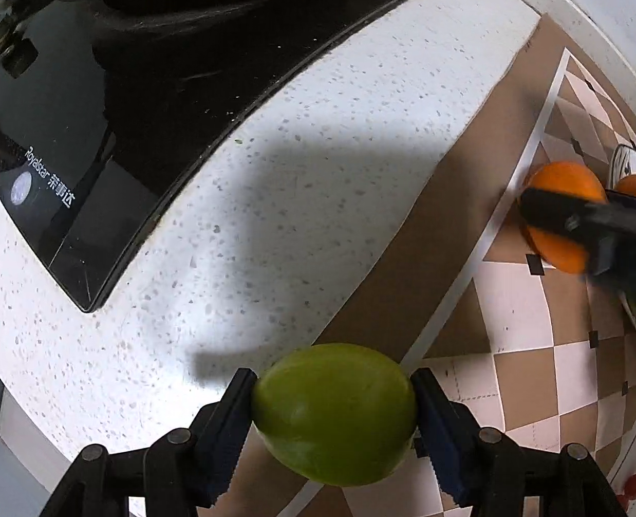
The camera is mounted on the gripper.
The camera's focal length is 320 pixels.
Query: How far away does the speckled counter seen at (238, 229) sit from the point where this was shot?
Result: 13.6 cm
Query: How far away does the checked mat seen at (525, 353) sit from the point where this was shot?
Result: 14.1 cm
Query: How far away does the green fruit seen at (335, 414) sit from the point where this was shot?
Result: 8.4 cm
Query: How far away does the black cooktop seen at (135, 70) sit from the point where this was shot?
Result: 13.8 cm
Query: How far away does pixel (115, 412) sit from the point where this was shot?
Result: 11.9 cm
Query: How far away does pixel (66, 226) sit from the point where this was shot?
Result: 12.4 cm
Query: How much distance separates the camera from pixel (432, 307)?
Result: 13.9 cm
